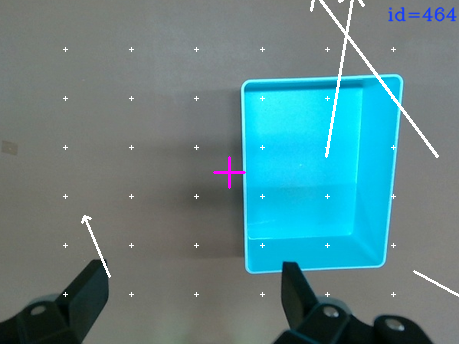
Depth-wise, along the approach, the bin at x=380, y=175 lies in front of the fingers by 13.0 inches.
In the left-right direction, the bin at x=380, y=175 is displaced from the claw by 11.4 inches right.
